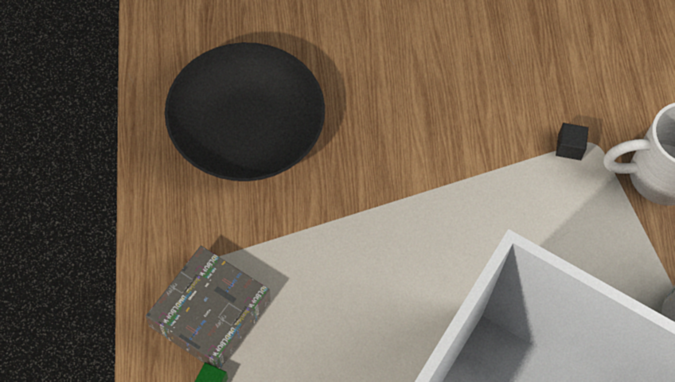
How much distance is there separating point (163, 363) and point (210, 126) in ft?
0.793

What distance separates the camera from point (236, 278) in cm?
101.1

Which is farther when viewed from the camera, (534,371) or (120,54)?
(120,54)

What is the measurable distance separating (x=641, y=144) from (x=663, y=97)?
0.130m

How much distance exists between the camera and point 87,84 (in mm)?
2119

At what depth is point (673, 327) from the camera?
0.855m

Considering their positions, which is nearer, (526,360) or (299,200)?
(526,360)

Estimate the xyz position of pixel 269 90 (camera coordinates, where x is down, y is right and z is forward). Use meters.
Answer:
(-0.101, -0.068, 1.127)

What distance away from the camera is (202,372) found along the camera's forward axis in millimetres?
982

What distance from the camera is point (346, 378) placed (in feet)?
3.298

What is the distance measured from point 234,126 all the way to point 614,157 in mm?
366

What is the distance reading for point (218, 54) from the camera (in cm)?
111.6

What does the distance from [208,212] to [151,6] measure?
0.804ft

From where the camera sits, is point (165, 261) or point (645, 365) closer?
point (645, 365)

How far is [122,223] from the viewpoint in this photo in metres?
1.065

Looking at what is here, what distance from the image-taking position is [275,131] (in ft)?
3.638

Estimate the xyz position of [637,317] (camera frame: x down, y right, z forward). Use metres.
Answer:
(0.097, 0.230, 0.864)
